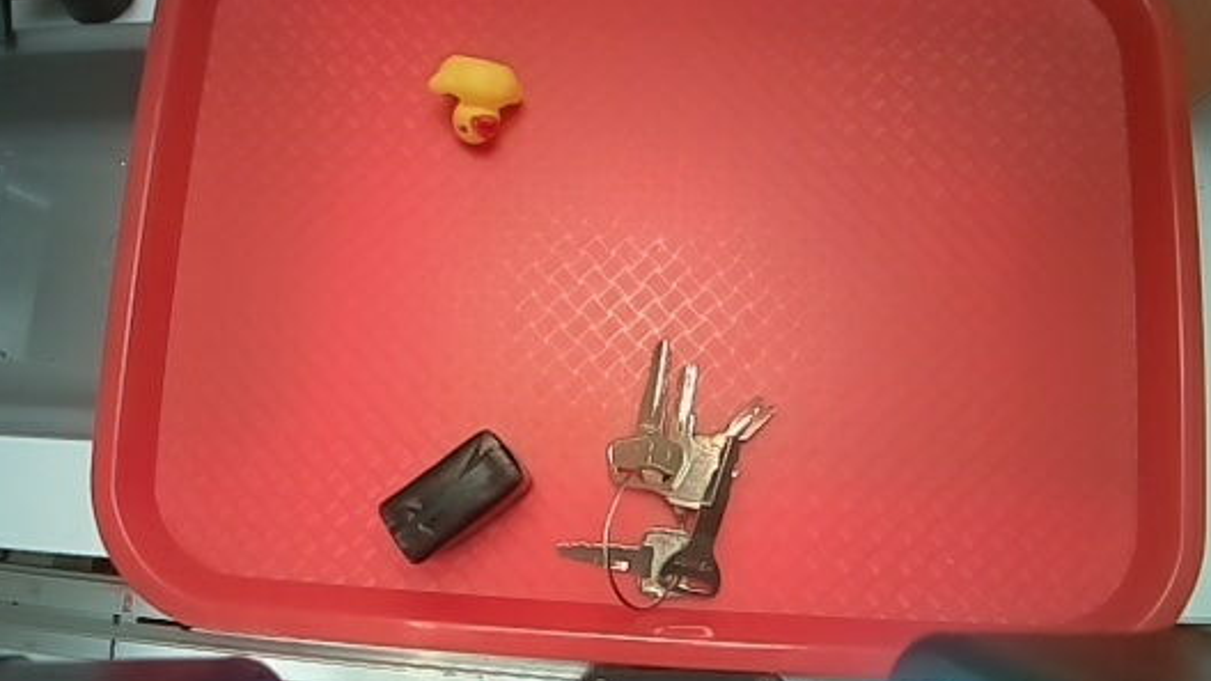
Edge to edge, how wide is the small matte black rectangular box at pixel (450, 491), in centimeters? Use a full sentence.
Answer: The small matte black rectangular box at pixel (450, 491) is roughly 2.3 centimeters across.
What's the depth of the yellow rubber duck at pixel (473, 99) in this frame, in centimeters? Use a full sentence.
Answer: From where the picture was taken, the yellow rubber duck at pixel (473, 99) is about 27.7 centimeters away.
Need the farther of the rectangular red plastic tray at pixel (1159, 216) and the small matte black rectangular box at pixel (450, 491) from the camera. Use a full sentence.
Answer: Of the rectangular red plastic tray at pixel (1159, 216) and the small matte black rectangular box at pixel (450, 491), the one farther from the camera is the rectangular red plastic tray.
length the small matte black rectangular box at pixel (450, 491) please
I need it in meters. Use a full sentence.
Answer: The longest side of the small matte black rectangular box at pixel (450, 491) is approximately 0.047 meters.
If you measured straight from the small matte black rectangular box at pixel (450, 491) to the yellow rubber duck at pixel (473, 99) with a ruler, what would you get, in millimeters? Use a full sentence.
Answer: The vector from the small matte black rectangular box at pixel (450, 491) to the yellow rubber duck at pixel (473, 99) has a length of 146 millimeters.
